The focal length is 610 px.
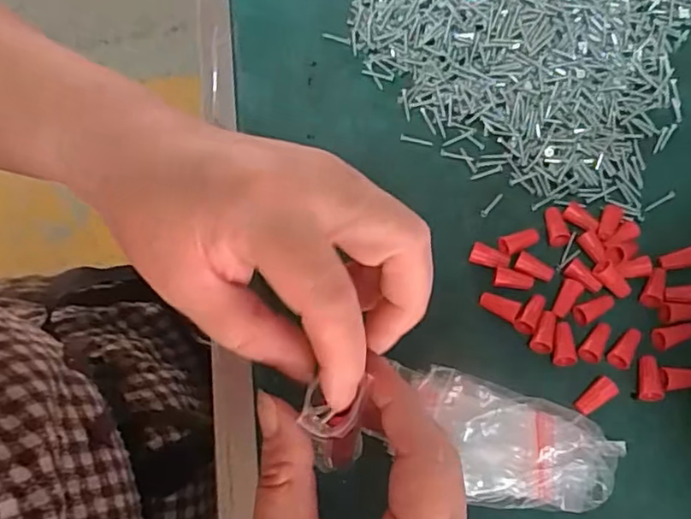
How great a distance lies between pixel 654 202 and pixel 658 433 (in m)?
0.142

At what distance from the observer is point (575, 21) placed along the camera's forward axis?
0.388 metres

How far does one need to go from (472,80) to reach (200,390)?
10.88 inches

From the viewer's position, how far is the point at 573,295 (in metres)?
0.324

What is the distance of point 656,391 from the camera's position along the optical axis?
29.6cm

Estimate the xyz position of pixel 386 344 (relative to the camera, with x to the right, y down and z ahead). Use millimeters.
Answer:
(16, 31, 220)

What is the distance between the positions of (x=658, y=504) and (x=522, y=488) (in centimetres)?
7.5

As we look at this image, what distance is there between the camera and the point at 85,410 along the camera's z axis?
0.304 m

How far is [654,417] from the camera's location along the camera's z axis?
0.299 metres

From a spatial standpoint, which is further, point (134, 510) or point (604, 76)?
point (604, 76)

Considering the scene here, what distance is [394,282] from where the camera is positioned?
208 millimetres

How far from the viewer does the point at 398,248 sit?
0.203m

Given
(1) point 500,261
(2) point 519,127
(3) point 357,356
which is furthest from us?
(2) point 519,127

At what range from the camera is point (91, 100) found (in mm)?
246

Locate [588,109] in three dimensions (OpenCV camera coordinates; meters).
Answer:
(0.155, -0.095, 0.380)

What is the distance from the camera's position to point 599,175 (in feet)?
1.190

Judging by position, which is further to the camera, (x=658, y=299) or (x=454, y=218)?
(x=454, y=218)

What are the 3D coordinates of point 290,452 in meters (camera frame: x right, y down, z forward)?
(-0.018, 0.066, 0.205)

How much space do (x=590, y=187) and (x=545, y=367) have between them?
0.395 feet

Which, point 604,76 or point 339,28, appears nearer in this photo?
point 604,76

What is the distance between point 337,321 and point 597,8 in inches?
12.78

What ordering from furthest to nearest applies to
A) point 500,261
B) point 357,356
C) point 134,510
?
1. point 500,261
2. point 134,510
3. point 357,356

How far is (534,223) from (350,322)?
7.84 inches
